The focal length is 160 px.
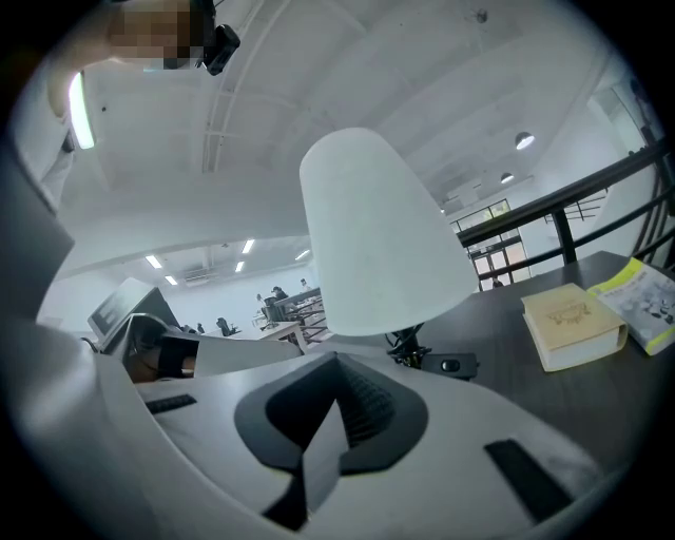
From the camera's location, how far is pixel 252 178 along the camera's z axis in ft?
8.60

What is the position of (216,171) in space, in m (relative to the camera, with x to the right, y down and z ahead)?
(-2.158, -1.741, 2.159)

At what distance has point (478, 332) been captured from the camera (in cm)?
31.6

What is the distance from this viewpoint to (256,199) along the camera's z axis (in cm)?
285.1

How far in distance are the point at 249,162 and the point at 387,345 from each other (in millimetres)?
3324

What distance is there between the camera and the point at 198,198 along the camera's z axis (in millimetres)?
2148

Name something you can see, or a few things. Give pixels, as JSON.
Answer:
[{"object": "shade", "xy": [377, 239]}]

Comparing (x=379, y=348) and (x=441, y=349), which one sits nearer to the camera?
(x=441, y=349)

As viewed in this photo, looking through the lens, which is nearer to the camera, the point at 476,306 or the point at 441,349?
the point at 441,349

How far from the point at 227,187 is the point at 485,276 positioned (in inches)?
142.93

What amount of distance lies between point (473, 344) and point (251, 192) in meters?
3.58

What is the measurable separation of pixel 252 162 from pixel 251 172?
0.806 feet

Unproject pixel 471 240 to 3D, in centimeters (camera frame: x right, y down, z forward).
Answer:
(63.5, -13.4, 62.0)

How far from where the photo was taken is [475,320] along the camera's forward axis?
15.02 inches

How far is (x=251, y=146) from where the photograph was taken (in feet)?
6.59

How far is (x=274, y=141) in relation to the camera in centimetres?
211.4

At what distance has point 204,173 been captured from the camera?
2038mm
